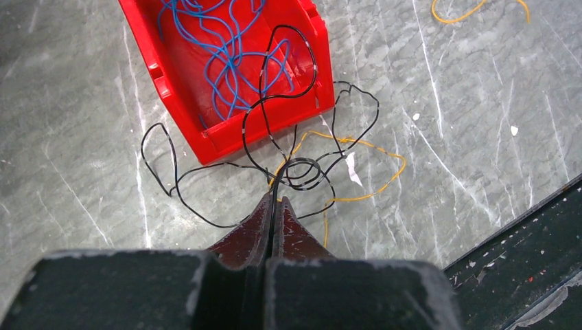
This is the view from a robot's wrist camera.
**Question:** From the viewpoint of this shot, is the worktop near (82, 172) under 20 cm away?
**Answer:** No

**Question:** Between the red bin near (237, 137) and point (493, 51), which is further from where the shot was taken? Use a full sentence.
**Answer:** In this photo, of point (493, 51) and the red bin near (237, 137), the more distant one is point (493, 51).

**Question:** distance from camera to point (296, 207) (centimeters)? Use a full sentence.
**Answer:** Point (296, 207) sits 26.3 cm from the camera.

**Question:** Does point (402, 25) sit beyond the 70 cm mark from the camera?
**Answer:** No

